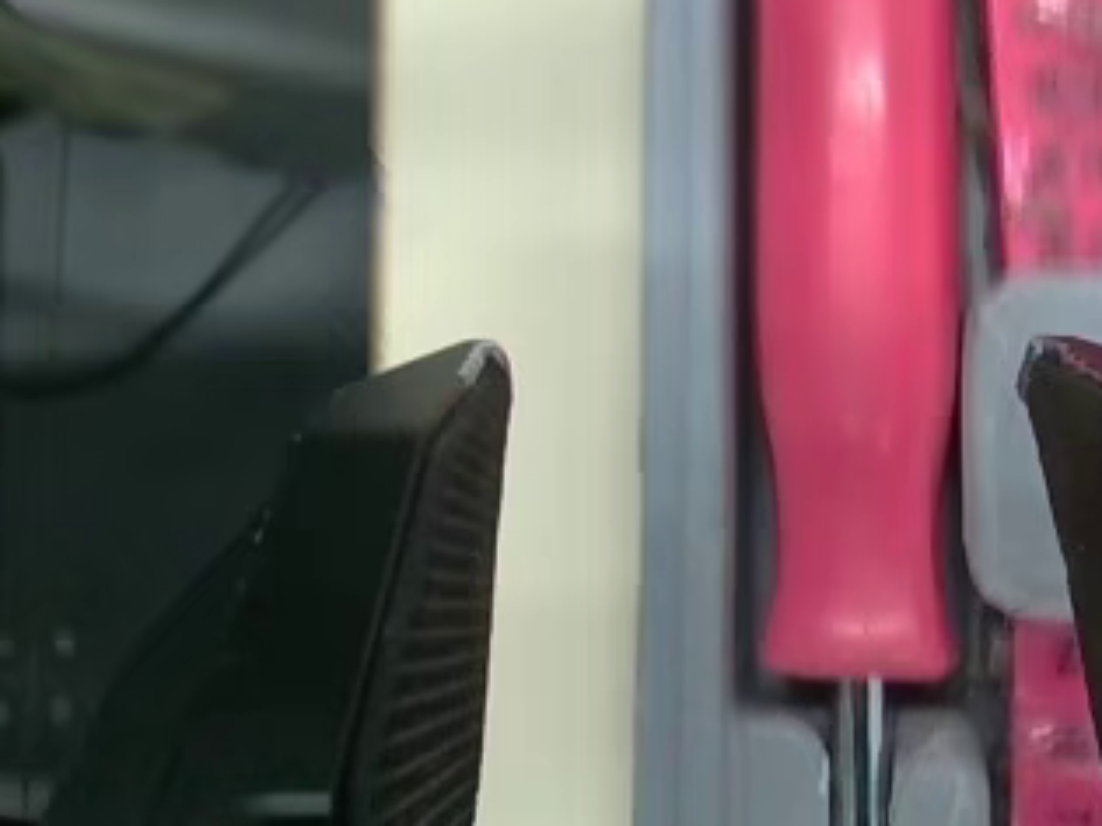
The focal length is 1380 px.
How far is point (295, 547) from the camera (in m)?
0.070
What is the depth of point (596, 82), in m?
0.167
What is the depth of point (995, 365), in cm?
13.9
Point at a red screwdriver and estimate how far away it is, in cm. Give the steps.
Position in the image: (855, 320)
Edge pixels: (771, 453), (946, 453)
Size in pixels = 946 - 771 = 175 px
Physical size ~ 1.8 cm
Distance = focal length * physical size / size in pixels = 1380 * 1.8 / 175 = 14.2 cm
